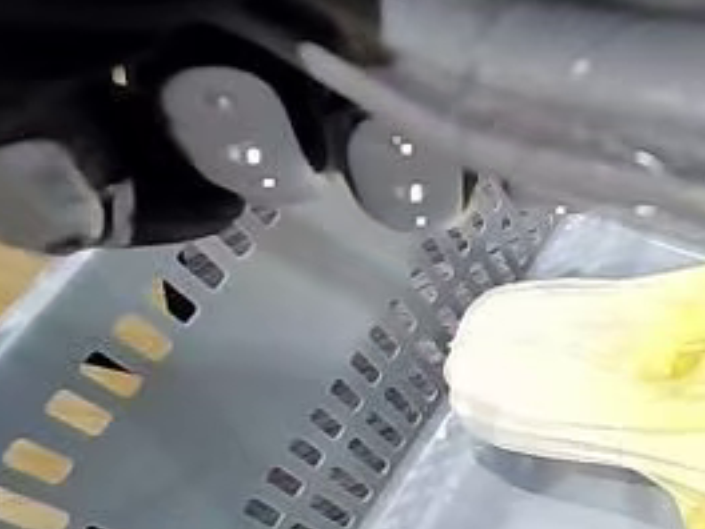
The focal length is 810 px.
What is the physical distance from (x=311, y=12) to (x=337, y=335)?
0.776 ft

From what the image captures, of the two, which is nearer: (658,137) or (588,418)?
(658,137)

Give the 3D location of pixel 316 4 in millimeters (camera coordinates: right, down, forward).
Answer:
(-3, -22, 68)

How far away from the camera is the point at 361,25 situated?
0.219 ft

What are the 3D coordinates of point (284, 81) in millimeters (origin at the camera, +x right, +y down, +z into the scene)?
(-7, -18, 80)

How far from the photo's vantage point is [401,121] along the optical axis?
69 millimetres

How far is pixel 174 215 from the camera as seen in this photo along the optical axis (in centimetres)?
9.5

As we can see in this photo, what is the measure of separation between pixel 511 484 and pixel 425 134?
0.289 meters

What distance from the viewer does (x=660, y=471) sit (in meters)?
0.275

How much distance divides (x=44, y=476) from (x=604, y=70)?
0.226m

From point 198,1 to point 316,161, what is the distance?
23mm

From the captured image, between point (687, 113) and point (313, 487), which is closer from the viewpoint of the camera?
point (687, 113)

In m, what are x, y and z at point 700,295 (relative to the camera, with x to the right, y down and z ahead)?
(0.127, 0.011, 0.284)

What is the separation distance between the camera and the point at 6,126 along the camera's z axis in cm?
7.7

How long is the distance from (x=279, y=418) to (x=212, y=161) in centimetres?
22.0

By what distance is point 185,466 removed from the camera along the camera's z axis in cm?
27.5

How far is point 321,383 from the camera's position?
30.6 centimetres

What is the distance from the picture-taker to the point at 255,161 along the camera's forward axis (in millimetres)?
88

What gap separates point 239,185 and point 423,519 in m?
0.282

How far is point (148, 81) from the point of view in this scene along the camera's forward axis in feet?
0.263

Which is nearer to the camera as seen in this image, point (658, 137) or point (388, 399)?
point (658, 137)
